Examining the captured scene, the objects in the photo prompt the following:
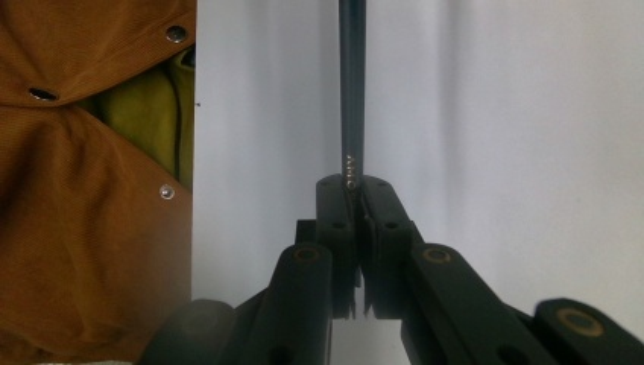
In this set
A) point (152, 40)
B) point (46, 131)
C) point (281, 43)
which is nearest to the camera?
point (281, 43)

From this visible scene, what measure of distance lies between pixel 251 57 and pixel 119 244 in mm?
170

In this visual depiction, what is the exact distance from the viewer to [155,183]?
0.748ft

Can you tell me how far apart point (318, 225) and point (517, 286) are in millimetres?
112

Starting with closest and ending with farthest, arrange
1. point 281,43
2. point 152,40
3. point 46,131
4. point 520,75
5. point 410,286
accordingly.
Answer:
1. point 410,286
2. point 520,75
3. point 281,43
4. point 46,131
5. point 152,40

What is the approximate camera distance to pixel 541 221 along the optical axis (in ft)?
0.461

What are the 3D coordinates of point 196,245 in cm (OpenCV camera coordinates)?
(-6.5, 3.4, 17.2)

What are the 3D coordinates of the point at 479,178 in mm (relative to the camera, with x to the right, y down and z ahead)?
(70, -1, 146)

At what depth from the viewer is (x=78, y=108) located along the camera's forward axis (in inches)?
8.38

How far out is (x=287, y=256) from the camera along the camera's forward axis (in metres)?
0.070

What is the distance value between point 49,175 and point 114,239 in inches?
2.29

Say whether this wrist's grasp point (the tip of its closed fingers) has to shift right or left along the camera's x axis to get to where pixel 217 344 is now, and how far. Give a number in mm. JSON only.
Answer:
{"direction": "left", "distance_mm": 25}

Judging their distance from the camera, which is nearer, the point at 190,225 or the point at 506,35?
the point at 506,35

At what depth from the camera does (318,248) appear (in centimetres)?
7.2

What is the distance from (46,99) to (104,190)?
2.55 inches

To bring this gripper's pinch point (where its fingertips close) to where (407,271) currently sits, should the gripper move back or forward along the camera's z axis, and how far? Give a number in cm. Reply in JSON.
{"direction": "back", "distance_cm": 4.1}

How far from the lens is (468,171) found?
0.481 feet

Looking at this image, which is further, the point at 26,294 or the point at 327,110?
the point at 26,294

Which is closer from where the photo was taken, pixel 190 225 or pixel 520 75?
pixel 520 75

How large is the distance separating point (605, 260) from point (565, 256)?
15 millimetres

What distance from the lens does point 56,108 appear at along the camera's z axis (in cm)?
20.6

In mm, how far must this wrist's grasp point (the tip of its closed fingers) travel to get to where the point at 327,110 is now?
62

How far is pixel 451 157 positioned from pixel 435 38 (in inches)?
2.15

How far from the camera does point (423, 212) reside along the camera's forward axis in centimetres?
15.0

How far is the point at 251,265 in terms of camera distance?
16.6cm

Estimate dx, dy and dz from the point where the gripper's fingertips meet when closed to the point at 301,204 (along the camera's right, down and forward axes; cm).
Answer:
(-1.8, 0.5, 4.9)

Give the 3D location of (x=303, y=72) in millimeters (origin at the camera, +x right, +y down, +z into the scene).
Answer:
(-9, -54, 162)
